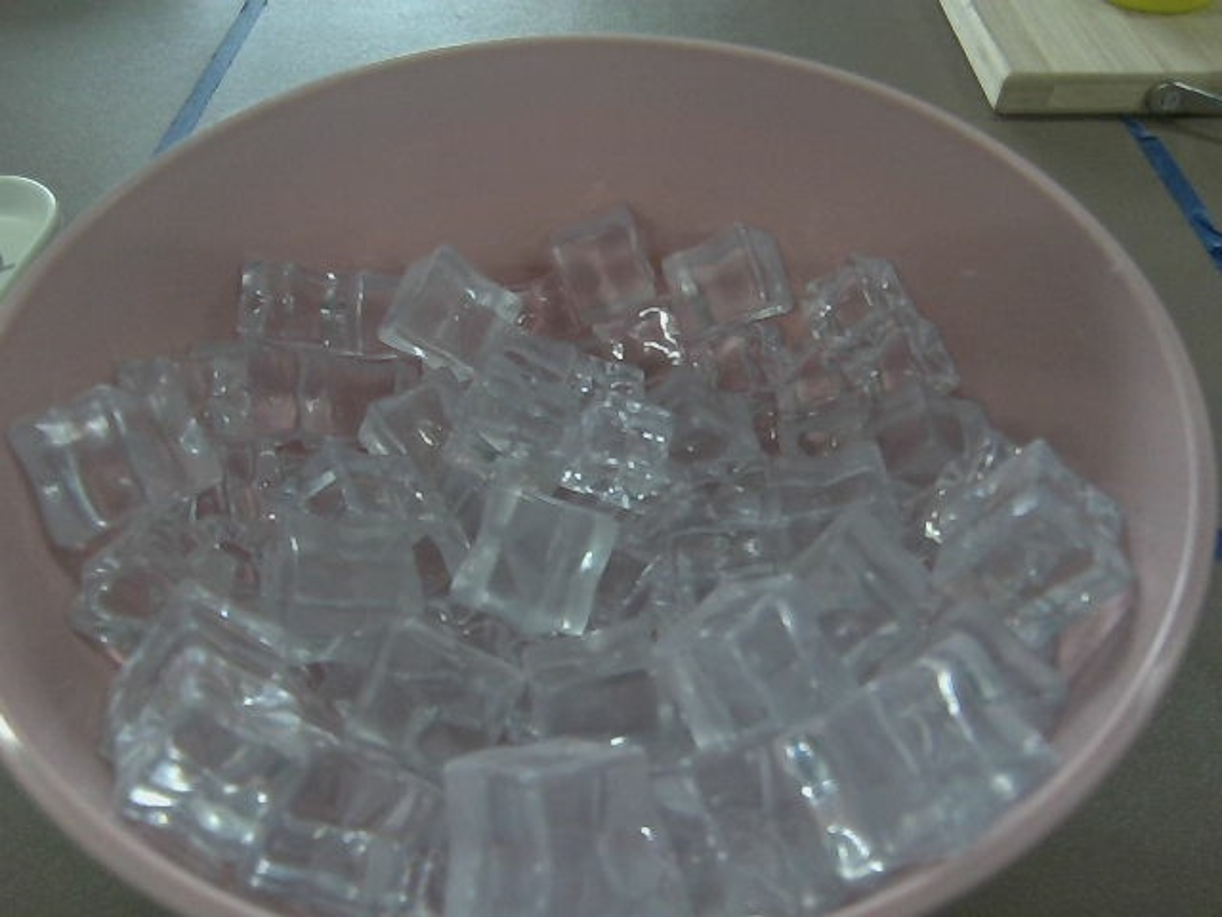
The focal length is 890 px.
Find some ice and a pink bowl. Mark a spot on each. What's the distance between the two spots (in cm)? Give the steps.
Ice: pixel (447, 314), depth ≈ 20.9 cm
Pink bowl: pixel (478, 148), depth ≈ 21.8 cm
Difference in the image plane ≈ 4.3 cm
Depth difference = 21.8 - 20.9 = 0.9 cm
Distance = √(difference in the image plane² + depth difference²) = √(4.3² + 0.9²) = 4.4 cm
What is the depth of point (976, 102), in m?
0.38
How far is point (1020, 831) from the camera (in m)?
0.11
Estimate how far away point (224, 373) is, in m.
0.18
